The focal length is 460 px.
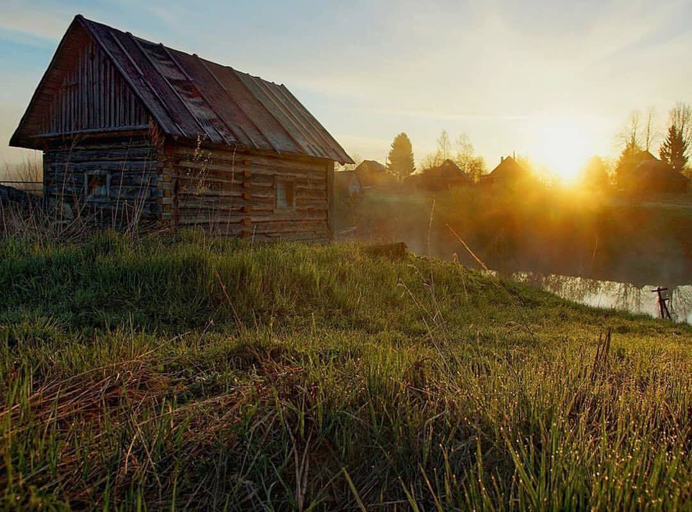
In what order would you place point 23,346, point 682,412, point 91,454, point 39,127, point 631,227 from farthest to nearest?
point 631,227, point 39,127, point 23,346, point 682,412, point 91,454

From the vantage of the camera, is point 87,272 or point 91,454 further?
point 87,272

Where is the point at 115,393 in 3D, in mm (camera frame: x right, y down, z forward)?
(-1211, 722, 2387)

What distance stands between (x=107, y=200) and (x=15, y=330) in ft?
29.2

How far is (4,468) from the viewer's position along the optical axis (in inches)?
62.3

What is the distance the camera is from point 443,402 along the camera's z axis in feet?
7.55

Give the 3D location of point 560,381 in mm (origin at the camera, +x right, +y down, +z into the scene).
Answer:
(1155, 676, 2453)

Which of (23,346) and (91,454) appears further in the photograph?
(23,346)

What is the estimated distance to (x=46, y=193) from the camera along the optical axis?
13203 mm

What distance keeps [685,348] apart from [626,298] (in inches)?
478

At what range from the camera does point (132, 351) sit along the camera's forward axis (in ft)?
9.50

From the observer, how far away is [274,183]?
43.3 feet

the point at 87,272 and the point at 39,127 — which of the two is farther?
the point at 39,127

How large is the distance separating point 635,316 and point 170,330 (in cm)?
1008

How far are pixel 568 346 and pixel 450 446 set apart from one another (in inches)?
101

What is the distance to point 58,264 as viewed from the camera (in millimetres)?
5434

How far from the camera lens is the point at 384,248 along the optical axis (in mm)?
9922

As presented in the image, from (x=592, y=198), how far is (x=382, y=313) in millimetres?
28968

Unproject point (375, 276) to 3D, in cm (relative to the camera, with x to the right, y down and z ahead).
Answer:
(49, 35, 770)

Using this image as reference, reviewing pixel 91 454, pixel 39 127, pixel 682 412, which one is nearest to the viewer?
pixel 91 454

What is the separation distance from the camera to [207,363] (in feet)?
9.95

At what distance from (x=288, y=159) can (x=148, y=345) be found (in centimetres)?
1106

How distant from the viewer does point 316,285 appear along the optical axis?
20.4ft
